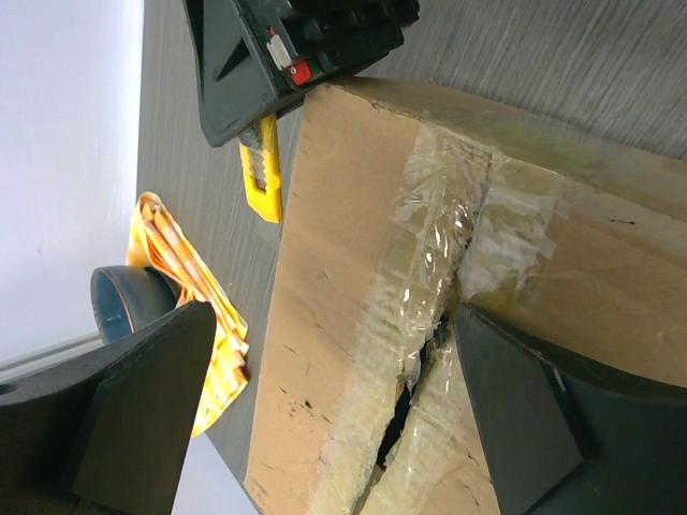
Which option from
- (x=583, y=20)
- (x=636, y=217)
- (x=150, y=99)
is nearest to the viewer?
(x=636, y=217)

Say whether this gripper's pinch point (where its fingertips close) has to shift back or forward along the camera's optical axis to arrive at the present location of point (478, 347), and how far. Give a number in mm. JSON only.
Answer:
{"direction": "back", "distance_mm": 21}

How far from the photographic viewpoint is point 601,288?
0.363 feet

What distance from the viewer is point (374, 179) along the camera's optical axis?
0.150 m

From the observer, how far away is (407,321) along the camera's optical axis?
0.511 ft

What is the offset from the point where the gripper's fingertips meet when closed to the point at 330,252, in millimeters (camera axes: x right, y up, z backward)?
(-3, 21, -25)

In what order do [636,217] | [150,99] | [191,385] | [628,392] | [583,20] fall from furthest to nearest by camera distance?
[150,99]
[583,20]
[191,385]
[636,217]
[628,392]

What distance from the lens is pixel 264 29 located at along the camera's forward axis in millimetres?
134

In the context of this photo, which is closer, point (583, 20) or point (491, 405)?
point (491, 405)

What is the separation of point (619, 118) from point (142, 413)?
0.682ft

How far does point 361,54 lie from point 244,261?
0.299 meters

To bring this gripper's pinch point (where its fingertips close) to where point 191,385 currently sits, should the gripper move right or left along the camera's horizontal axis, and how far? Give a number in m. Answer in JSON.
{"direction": "left", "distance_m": 0.043}

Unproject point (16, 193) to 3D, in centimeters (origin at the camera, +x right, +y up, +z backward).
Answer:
(-38.7, 7.8, -49.2)

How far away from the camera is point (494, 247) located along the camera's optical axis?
4.98 inches

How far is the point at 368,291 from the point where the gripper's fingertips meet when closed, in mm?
21

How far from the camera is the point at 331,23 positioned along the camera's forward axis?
0.131 metres

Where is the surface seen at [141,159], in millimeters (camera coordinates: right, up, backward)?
(-254, 126, -524)

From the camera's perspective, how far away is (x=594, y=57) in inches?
7.09

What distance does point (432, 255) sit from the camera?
0.142 metres

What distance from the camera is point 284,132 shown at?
32.9 cm

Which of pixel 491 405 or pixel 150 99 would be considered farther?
pixel 150 99

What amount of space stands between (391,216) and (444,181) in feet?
0.081

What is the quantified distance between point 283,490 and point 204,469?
43.3cm

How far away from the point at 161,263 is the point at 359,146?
0.398 meters

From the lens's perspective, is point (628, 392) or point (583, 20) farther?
point (583, 20)

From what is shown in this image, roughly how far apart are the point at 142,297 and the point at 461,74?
410mm

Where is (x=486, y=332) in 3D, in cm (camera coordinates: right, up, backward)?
(4.1, -2.1, -12.1)
